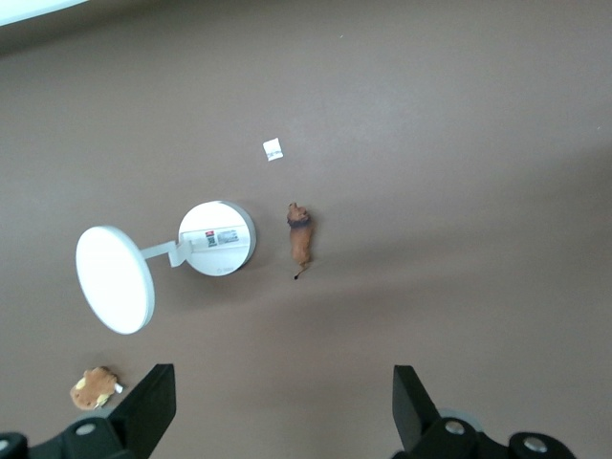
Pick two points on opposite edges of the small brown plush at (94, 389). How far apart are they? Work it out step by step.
Actual size ≈ 6.0 cm
Opposite edges: (84, 375), (104, 402)
Apparent size = sqrt((104 - 84)^2 + (402 - 375)^2) = 34 px
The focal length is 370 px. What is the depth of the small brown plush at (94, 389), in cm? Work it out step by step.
Distance from the camera = focal length * actual size / apparent size = 370 * 6.0 / 34 = 65.3 cm
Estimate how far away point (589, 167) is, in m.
0.526
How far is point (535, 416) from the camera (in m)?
0.589
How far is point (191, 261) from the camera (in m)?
0.593
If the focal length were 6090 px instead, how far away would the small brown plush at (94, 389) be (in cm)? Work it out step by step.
Distance from the camera = focal length * actual size / apparent size = 6090 * 6.0 / 34 = 1074.7 cm
